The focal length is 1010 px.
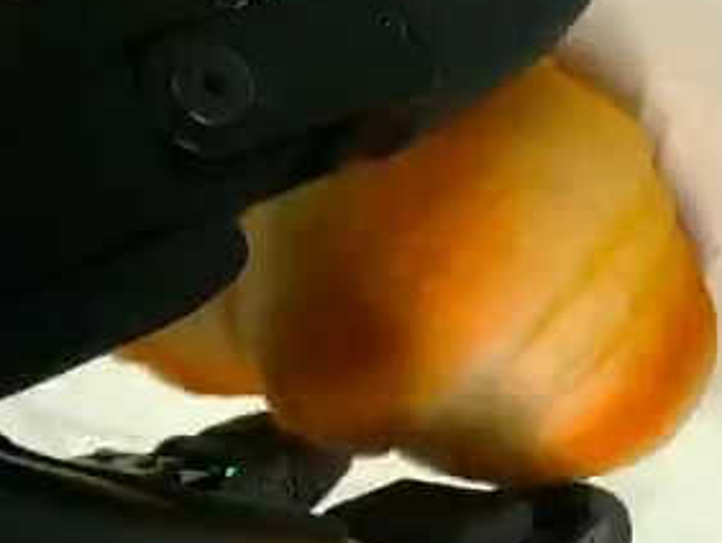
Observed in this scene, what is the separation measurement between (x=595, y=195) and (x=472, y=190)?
0.052ft

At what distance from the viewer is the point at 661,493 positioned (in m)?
0.220

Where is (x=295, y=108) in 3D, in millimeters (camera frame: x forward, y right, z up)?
(79, -5, 13)

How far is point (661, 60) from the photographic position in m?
0.129

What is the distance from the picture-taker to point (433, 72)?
87 mm

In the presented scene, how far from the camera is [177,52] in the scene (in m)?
0.076

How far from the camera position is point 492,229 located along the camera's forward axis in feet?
0.396

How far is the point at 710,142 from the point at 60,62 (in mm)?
94

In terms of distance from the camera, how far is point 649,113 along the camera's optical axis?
13.6cm

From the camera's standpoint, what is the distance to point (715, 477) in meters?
0.207

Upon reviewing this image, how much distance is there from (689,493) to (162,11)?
0.179 metres

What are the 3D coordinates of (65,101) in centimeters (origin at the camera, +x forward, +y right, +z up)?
(7.3, -2.1, 1.2)

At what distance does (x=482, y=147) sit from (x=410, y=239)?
0.014 m

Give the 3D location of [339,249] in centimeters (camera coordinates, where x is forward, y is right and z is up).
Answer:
(12.4, -0.2, 0.3)

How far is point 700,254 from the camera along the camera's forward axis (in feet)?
0.506

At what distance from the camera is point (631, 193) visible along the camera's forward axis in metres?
0.126
